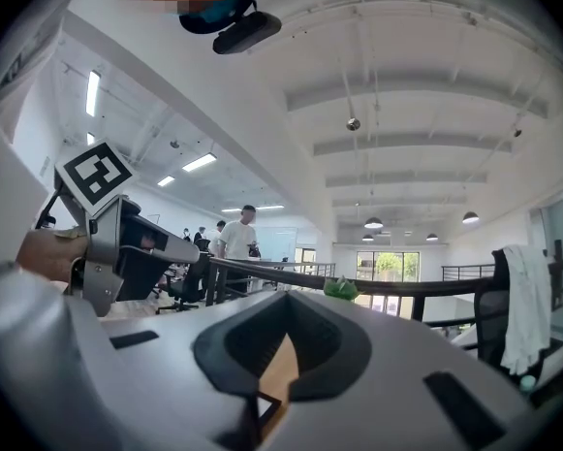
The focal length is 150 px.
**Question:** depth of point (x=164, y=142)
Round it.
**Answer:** Approx. 2.9 meters

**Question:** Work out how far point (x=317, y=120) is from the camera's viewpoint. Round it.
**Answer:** Approx. 2.4 meters

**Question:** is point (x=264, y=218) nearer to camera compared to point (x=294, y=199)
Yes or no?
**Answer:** No

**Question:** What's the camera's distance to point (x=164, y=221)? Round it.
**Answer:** Approx. 4.4 meters

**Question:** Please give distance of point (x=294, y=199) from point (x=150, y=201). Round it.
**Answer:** Approx. 4.9 meters

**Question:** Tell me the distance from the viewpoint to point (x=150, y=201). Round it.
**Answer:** Approx. 4.0 meters

